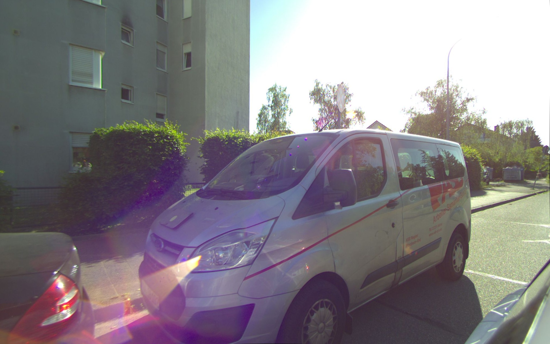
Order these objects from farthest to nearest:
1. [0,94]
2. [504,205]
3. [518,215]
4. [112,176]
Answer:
[504,205] > [518,215] > [0,94] > [112,176]

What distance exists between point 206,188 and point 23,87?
8.78 m

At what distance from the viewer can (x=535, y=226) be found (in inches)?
294

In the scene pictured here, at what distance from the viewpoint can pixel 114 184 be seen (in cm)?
582

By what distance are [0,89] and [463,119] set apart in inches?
1675

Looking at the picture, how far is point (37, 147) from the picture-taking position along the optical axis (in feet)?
28.4

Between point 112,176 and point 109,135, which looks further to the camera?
point 109,135

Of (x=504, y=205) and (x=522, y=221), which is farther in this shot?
(x=504, y=205)

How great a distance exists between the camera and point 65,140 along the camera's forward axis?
29.8ft

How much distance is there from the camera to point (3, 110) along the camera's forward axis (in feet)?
26.9

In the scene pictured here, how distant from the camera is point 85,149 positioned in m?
9.58

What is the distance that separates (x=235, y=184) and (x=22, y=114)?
9102mm

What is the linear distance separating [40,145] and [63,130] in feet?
2.42

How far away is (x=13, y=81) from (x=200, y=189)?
8735 mm

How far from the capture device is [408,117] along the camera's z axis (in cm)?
4198

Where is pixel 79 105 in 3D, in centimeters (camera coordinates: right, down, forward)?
(-627, -199, 929)

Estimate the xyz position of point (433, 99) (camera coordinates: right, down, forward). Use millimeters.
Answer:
(22302, -9118, 39042)

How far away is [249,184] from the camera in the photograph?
2.73m

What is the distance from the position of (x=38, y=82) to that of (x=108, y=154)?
4.18 m

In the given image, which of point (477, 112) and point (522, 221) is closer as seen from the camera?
point (522, 221)

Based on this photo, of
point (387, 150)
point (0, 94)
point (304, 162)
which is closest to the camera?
point (304, 162)

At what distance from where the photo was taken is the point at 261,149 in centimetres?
379

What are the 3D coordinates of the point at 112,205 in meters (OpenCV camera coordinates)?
(-3.25, 0.72, 5.80)
